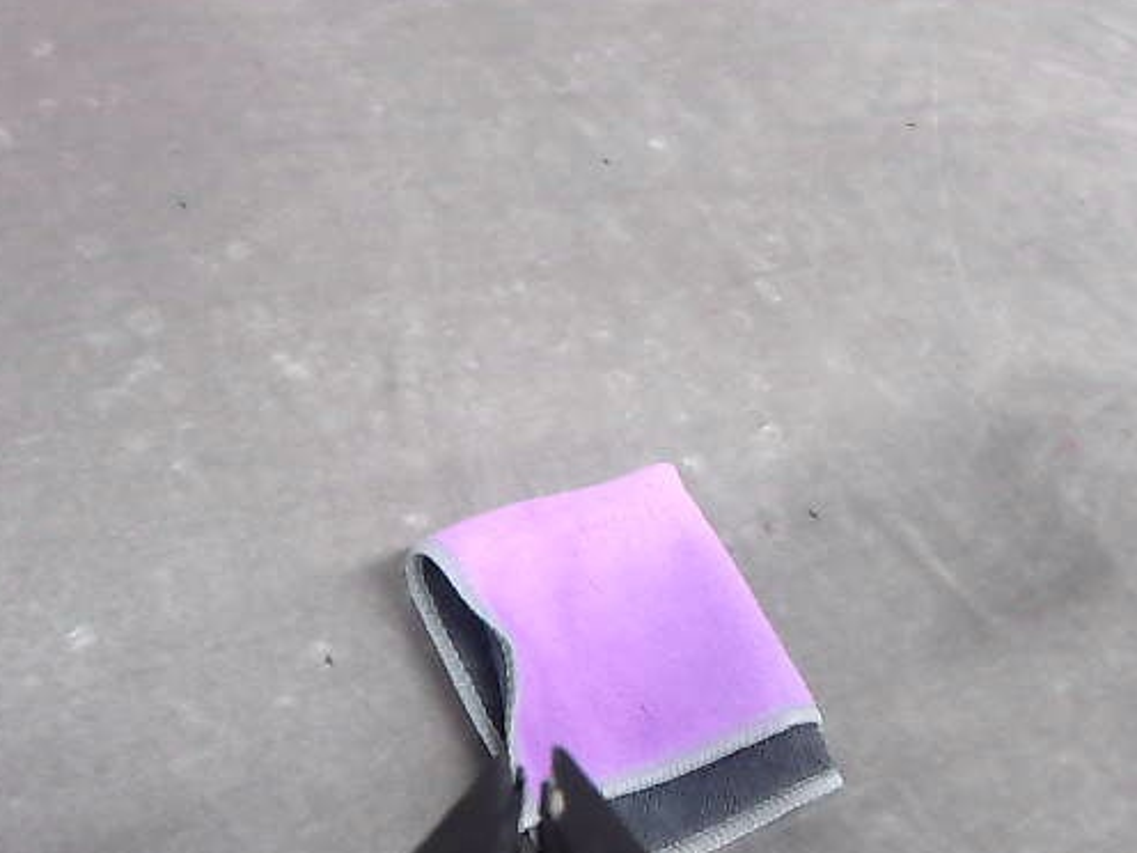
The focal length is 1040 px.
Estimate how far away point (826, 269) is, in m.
0.559
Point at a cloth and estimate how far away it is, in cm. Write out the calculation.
Location: (597, 624)
Edge pixels: (536, 498), (712, 849)
Span in the image = sqrt((712 - 536)**2 + (849 - 498)**2) = 393 px
Real span ~ 13.6 cm
Distance = focal length * real span / span in the image = 1040 * 13.6 / 393 = 36.0 cm
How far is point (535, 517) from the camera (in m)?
0.378
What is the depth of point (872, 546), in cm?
44.7
